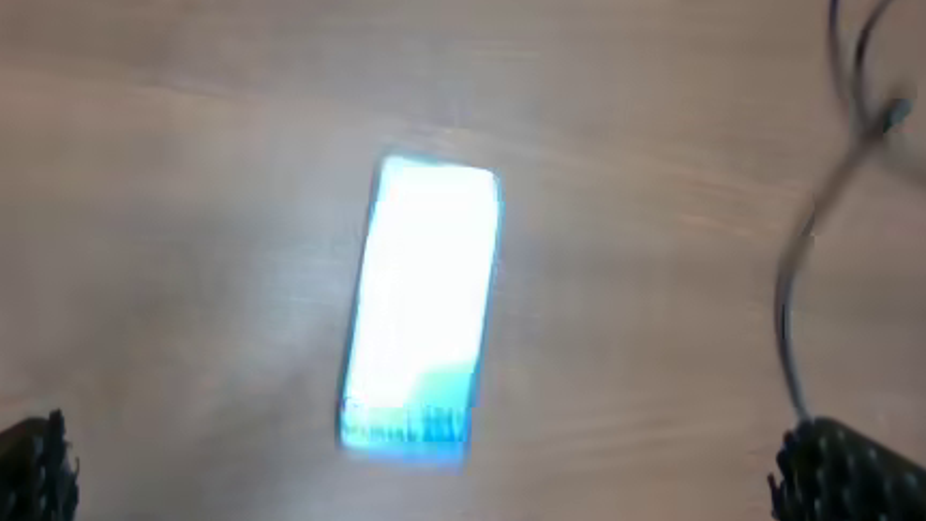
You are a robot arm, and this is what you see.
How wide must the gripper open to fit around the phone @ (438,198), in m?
Close to 0.076 meters.
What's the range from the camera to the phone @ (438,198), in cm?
41.2 centimeters, roughly.
